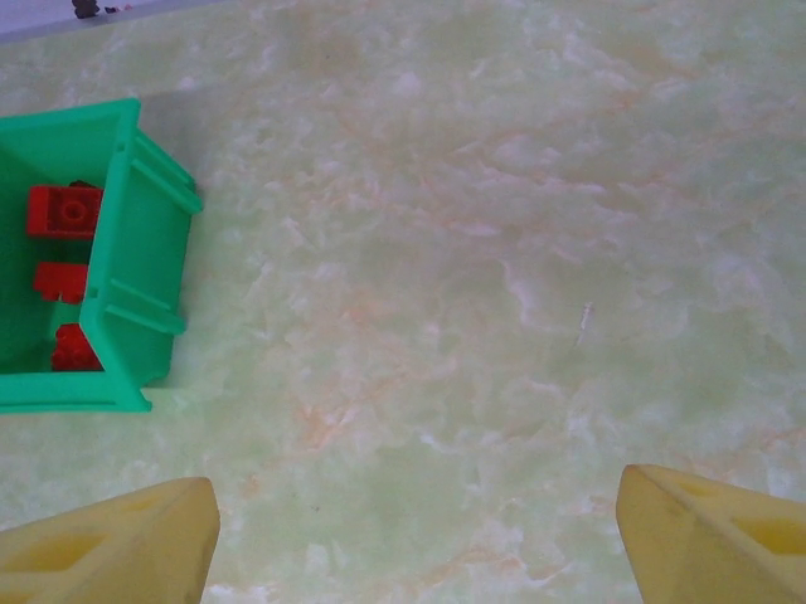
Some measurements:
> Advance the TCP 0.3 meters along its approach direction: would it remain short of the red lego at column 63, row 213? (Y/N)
N.
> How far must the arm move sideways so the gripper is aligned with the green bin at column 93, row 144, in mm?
205 millimeters left, more or less.
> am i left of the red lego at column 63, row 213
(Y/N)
N.
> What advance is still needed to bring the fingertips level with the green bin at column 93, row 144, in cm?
Around 26.0 centimeters forward.
